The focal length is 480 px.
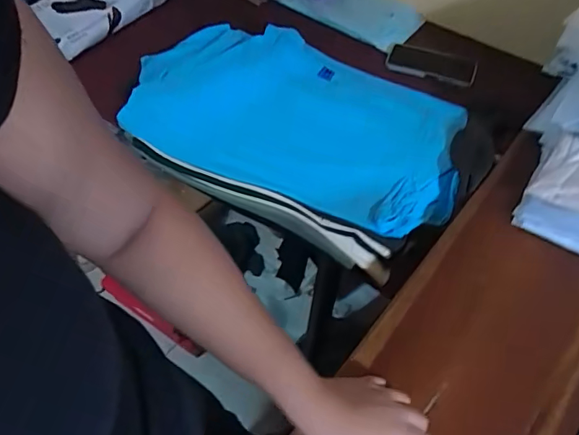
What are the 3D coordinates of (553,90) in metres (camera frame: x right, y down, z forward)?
(0.445, -0.212, 0.818)

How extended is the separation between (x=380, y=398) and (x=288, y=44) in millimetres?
705

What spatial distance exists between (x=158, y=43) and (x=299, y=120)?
392 millimetres

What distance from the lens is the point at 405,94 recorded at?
35.81 inches

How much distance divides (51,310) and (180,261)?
18.4cm

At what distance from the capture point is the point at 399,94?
0.91m

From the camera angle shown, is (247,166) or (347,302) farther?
(347,302)

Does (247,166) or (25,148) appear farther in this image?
(247,166)

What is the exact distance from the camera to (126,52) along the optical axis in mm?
991

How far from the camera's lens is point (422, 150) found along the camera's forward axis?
0.77 m

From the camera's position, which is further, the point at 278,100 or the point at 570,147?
the point at 278,100

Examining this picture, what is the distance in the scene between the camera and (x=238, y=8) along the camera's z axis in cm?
112.3

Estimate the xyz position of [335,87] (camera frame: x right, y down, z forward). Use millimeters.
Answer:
(87, -242, 907)

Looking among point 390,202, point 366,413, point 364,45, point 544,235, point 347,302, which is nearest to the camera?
point 366,413

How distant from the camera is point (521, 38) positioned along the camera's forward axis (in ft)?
4.08

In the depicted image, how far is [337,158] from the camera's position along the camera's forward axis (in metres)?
0.81

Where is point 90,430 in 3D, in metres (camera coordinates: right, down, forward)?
(-0.092, 0.099, 0.218)

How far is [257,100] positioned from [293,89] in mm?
71

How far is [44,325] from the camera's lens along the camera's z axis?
215 millimetres

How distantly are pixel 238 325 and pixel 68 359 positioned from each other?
20.2cm

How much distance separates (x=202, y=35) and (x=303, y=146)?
1.047ft

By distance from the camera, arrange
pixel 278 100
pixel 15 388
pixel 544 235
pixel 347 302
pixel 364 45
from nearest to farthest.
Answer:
pixel 15 388 < pixel 544 235 < pixel 278 100 < pixel 364 45 < pixel 347 302

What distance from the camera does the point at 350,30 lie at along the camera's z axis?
1058 millimetres
